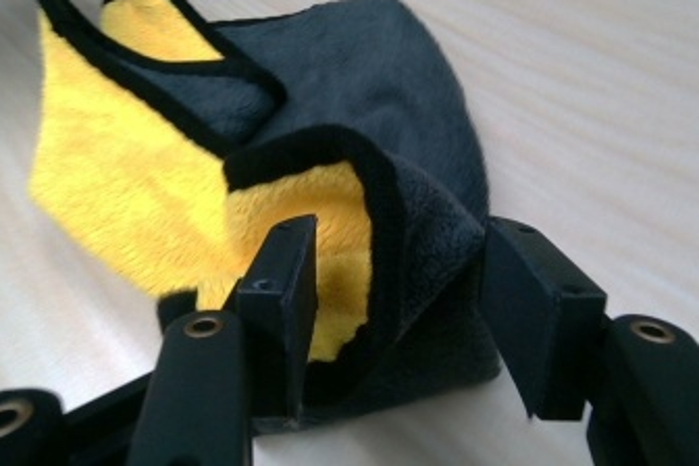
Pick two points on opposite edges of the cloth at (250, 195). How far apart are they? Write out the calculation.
True span ~ 17.2 cm
Endpoints: (36, 200), (485, 191)
Apparent span = sqrt((485 - 36)**2 + (200 - 191)**2) = 449 px
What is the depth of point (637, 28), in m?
0.247
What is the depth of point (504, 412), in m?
0.145
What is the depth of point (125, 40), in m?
0.245
